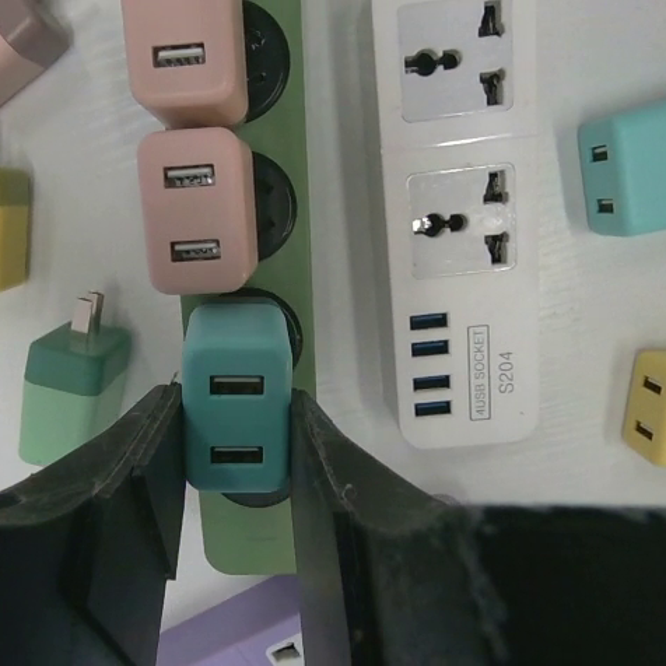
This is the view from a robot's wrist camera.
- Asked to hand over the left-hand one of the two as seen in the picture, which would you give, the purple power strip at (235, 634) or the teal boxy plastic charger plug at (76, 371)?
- The teal boxy plastic charger plug
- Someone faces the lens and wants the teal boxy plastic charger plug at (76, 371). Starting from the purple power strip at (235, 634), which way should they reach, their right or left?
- Right
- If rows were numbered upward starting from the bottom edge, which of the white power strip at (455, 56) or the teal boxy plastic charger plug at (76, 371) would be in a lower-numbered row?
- The teal boxy plastic charger plug
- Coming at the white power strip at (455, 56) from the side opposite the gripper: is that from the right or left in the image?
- Right
